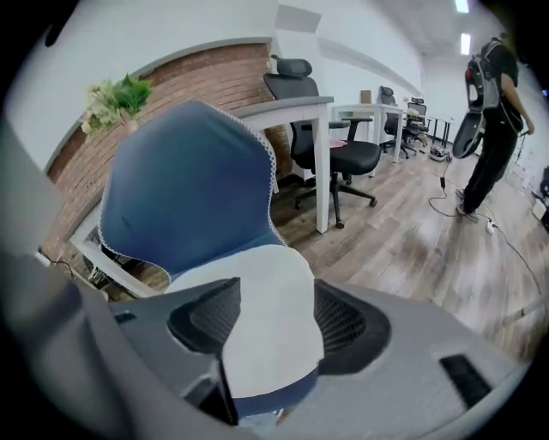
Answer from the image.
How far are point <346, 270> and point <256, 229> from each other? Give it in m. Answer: approximately 0.588 meters
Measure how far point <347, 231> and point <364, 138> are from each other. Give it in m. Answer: approximately 1.728 meters
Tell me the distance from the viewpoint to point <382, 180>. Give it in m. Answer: approximately 1.167 meters
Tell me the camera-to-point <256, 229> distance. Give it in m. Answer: approximately 0.362 meters
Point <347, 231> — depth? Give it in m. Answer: approximately 0.829 meters
